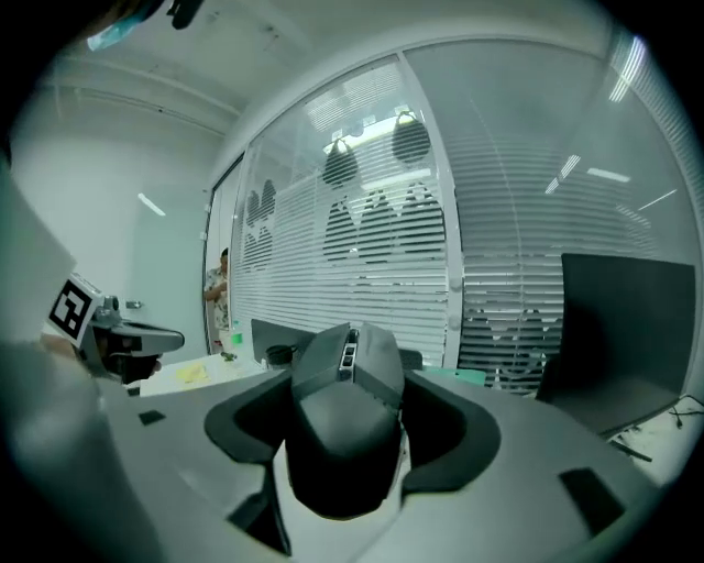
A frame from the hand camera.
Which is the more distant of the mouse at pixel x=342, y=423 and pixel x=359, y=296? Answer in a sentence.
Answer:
It's pixel x=359, y=296.
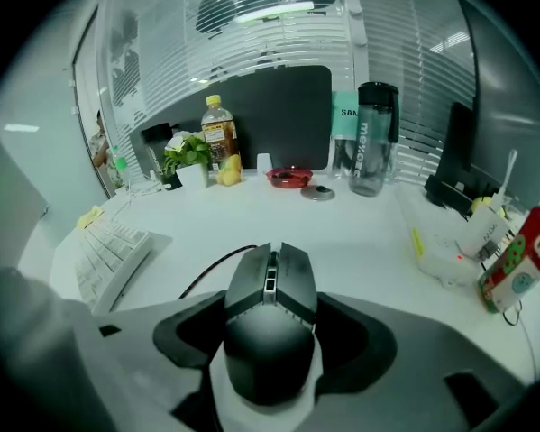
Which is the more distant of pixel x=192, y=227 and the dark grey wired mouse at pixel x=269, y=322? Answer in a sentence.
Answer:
It's pixel x=192, y=227.
